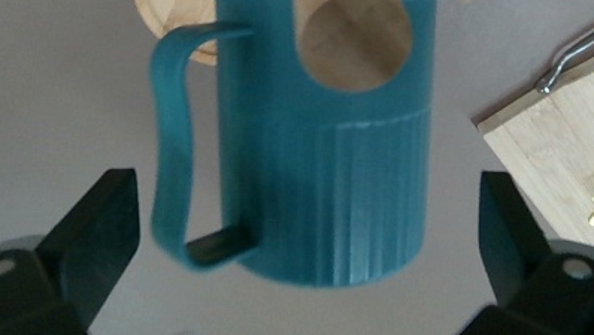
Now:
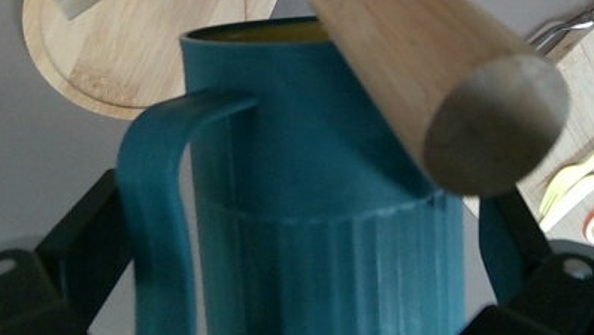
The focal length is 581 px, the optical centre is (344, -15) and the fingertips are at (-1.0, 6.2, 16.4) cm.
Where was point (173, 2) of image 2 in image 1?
out of view
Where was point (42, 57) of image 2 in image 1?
[144, 5]
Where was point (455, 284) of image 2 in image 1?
[416, 195]
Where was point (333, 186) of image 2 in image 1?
[304, 99]
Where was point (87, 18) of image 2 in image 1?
out of view
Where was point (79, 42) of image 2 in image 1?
out of view
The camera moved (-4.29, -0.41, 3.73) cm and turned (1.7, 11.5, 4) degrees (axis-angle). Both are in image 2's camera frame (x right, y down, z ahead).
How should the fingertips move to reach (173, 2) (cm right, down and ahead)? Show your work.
Same point in image 1: out of view, so can't triangulate
Depth ≈ 35.1 cm
Right of the camera = (x − centre x) × depth / focal length = (173 − 344) × 35.1 / 581 = -10.3 cm
Down from the camera = (y − centre y) × depth / focal length = (2 − (-15)) × 35.1 / 581 = 1.0 cm
From the fingertips = (right, down, depth) − fingertips = (-10.3, 1.0, 35.1) − (-1.0, 6.2, 16.4) = (-9.3, -5.2, 18.7) cm
Would the fingertips close on that exact spot? no
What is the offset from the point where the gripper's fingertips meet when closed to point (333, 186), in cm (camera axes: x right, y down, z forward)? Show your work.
Same point in image 1: (304, 99)
Lens distortion: small
Without the rotation = (304, 99) rotated by (-1.7, -11.5, -4) degrees = (192, 128)
Disparity in x = 192 − 333 = -141 px
Pixels from centre = 192 − 344 = -152 px
Depth = (focal length × move right − pixels from centre × move ahead) / disparity = (581 × (-4.29) − (-152) × 3.73) / (-141) = (-2492.49 − (-566.96)) / (-141) = -1925.53 / (-141) = 13.7 cm
Right of the camera = (x − centre x) × depth / focal length = (333 − 344) × 13.7 / 581 = -0.3 cm
Down from the camera = (y − centre y) × depth / focal length = (186 − (-15)) × 13.7 / 581 = 4.7 cm
From the fingertips = (right, down, depth) − fingertips = (-0.3, 4.7, 13.7) − (-1.0, 6.2, 16.4) = (0.7, -1.5, -2.7) cm
Would the fingertips close on that exact spot? maybe
